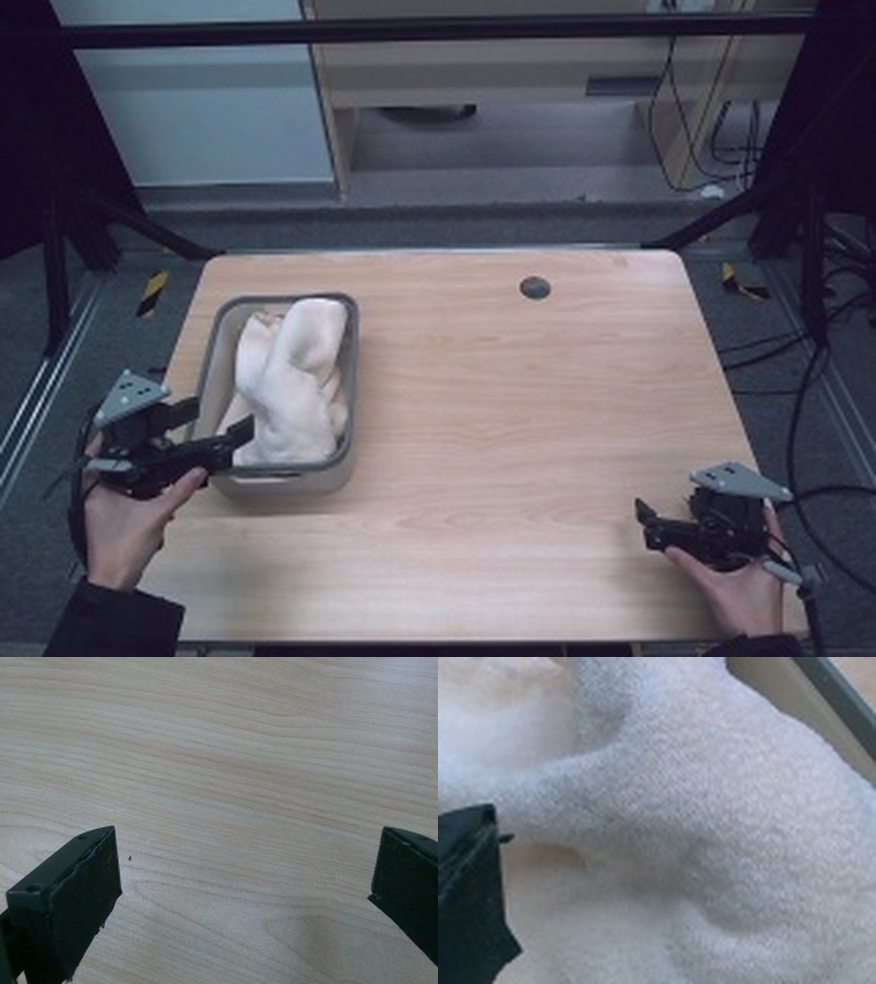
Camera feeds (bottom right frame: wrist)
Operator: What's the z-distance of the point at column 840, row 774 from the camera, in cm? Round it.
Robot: 19 centimetres
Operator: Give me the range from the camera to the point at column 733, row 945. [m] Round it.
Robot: 0.18 metres
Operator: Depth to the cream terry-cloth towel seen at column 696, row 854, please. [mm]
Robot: 178 millimetres
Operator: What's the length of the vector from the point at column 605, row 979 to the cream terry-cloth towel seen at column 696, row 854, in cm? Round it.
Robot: 5 centimetres
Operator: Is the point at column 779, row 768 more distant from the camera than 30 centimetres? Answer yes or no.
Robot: No
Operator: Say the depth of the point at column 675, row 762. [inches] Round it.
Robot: 7 inches
